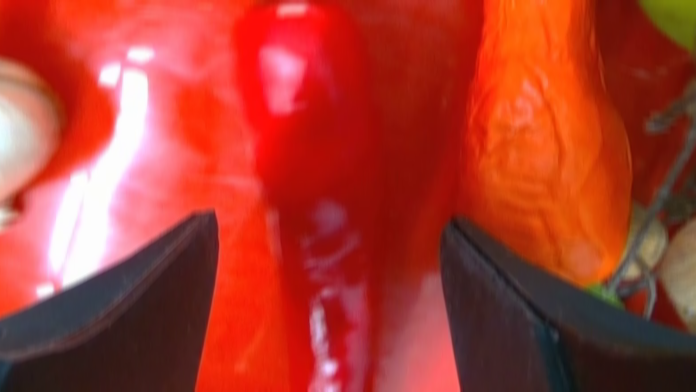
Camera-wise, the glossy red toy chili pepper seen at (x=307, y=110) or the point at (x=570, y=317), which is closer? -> The point at (x=570, y=317)
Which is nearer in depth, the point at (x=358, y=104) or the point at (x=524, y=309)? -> The point at (x=524, y=309)
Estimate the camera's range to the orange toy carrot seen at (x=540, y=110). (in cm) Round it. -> 13 centimeters
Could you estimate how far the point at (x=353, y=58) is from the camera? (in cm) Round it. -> 14 centimeters
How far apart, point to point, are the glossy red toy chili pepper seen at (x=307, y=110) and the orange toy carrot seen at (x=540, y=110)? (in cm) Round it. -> 5 centimeters
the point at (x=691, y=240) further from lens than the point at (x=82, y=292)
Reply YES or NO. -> YES
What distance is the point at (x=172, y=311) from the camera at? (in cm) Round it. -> 11 centimeters
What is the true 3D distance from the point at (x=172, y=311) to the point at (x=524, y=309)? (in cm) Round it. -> 6 centimeters
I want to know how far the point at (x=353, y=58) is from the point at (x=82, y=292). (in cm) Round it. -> 8 centimeters
